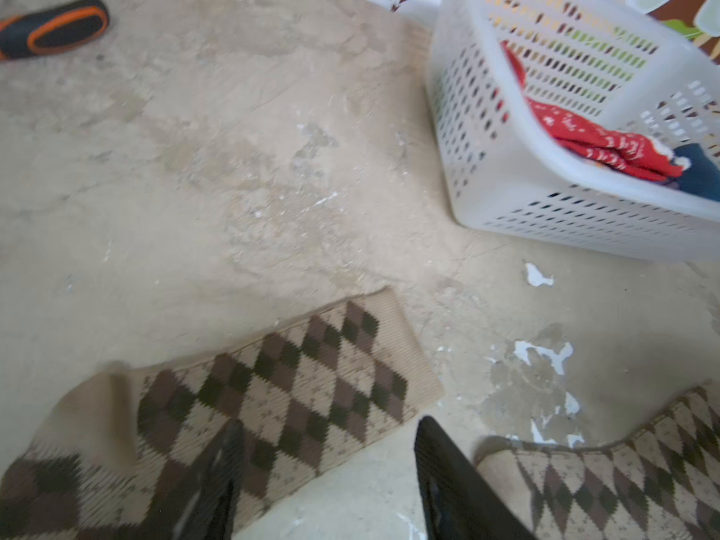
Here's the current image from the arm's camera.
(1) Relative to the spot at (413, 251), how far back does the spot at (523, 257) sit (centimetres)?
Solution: around 4.6cm
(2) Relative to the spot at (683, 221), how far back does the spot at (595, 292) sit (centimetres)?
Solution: around 6.8cm
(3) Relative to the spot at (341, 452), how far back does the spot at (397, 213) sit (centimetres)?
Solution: around 8.7cm
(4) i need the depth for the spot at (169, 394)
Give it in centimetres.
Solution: around 13.8cm
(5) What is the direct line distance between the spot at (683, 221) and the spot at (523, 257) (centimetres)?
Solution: around 10.0cm
